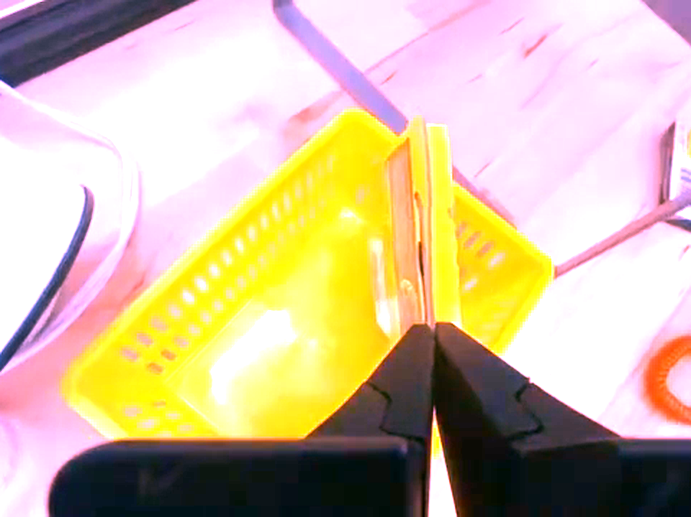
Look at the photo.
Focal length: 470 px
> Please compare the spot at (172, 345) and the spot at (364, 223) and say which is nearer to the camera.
spot at (172, 345)
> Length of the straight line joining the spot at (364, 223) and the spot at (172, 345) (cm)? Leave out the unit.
10.8
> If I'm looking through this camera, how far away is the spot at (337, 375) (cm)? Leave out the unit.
21.8
